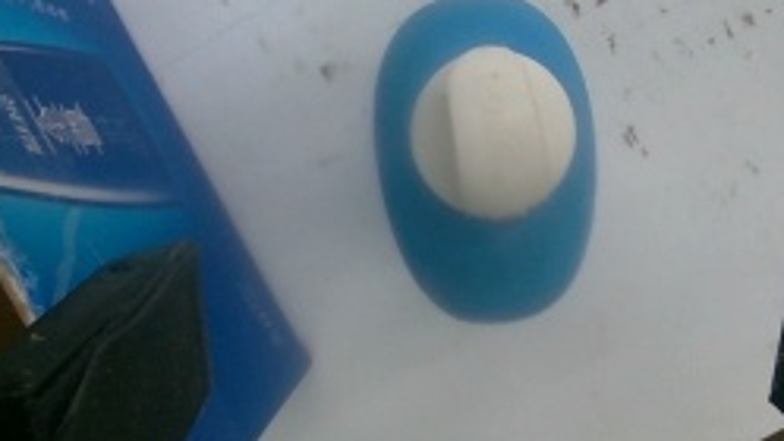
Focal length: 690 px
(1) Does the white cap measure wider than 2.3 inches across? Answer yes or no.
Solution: no
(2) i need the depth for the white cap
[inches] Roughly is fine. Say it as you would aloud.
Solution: five inches
